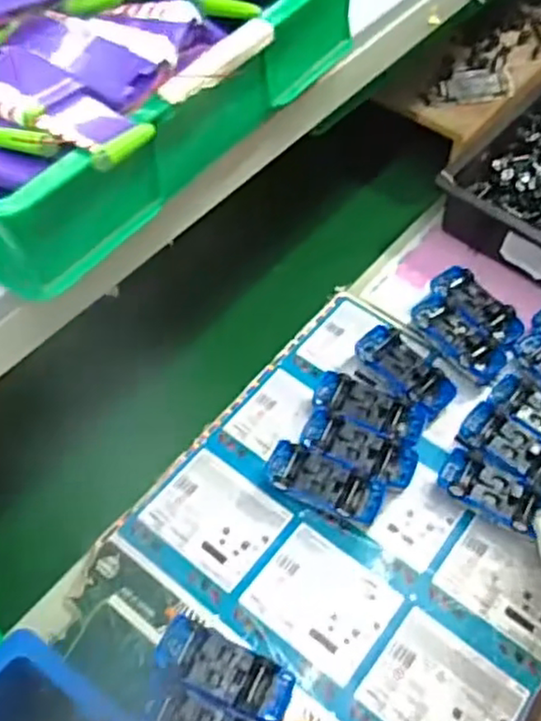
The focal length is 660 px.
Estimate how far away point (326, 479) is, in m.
0.700
